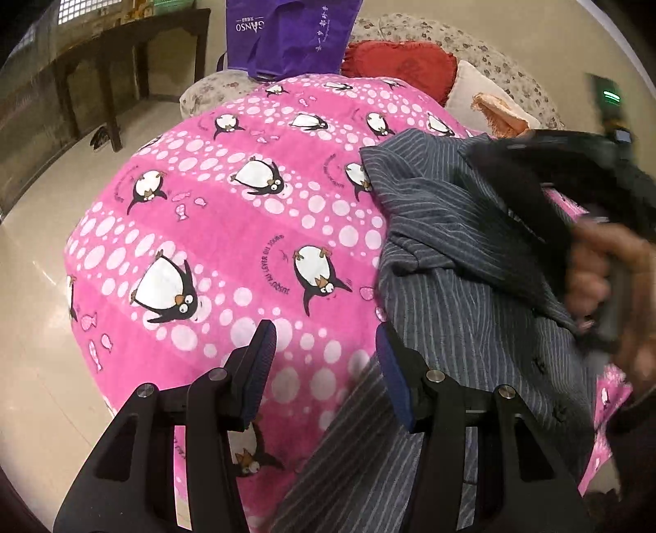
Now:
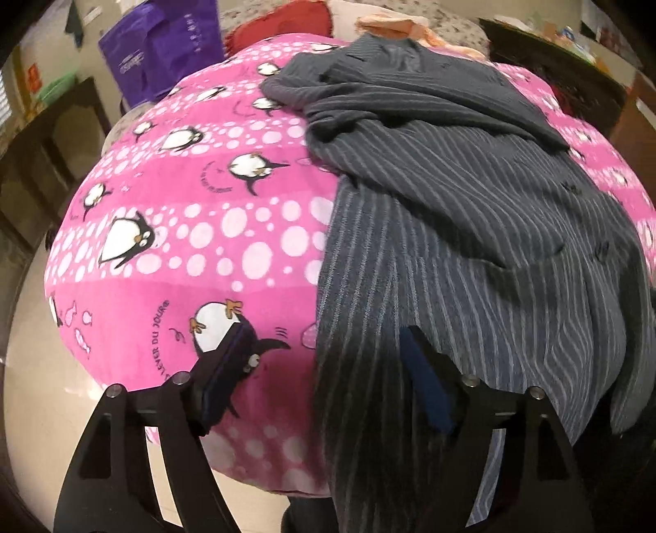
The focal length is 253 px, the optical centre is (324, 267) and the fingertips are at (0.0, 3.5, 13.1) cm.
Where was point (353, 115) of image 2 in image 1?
[435, 263]
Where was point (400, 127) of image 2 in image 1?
[467, 286]
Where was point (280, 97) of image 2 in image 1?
[374, 185]
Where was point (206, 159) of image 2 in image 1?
[276, 228]
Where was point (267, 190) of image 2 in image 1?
[320, 314]
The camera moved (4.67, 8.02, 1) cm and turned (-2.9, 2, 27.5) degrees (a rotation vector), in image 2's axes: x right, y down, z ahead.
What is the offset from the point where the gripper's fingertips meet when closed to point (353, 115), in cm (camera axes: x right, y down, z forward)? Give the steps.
In image 1: (435, 263)
Lens distortion: too large to triangulate
Estimated depth ≈ 20.2 cm
Right of the camera ≈ 2.7 cm
Down from the camera ≈ -14.1 cm
From the fingertips = (right, down, depth) − fingertips = (2.7, -14.1, 20.2) − (0.0, 3.5, 13.1) = (2.7, -17.6, 7.1) cm
Between the fingers? no
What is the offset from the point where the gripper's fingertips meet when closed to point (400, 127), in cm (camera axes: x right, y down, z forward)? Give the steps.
In image 1: (467, 286)
Lens distortion: too large to triangulate
Estimated depth ≈ 20.4 cm
Right of the camera ≈ 7.2 cm
Down from the camera ≈ -13.2 cm
From the fingertips = (right, down, depth) − fingertips = (7.2, -13.2, 20.4) − (0.0, 3.5, 13.1) = (7.2, -16.7, 7.3) cm
Between the fingers? no
